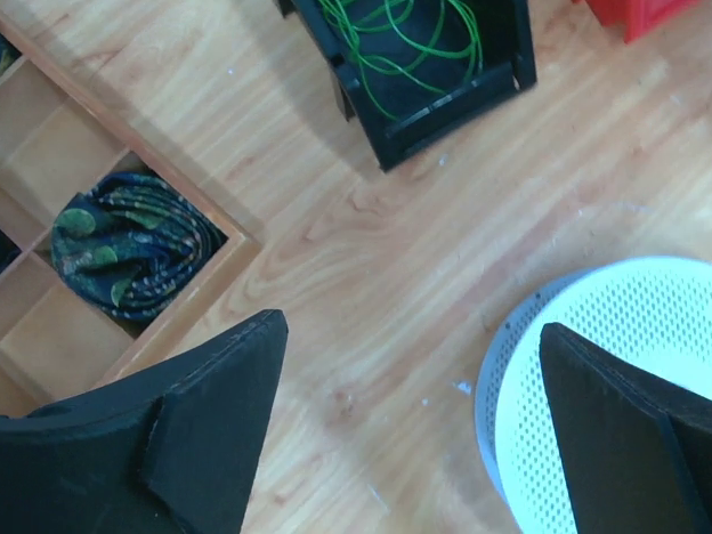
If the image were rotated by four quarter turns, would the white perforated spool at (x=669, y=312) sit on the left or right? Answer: right
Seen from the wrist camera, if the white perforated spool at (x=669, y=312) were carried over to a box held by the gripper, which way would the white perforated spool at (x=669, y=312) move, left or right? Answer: left
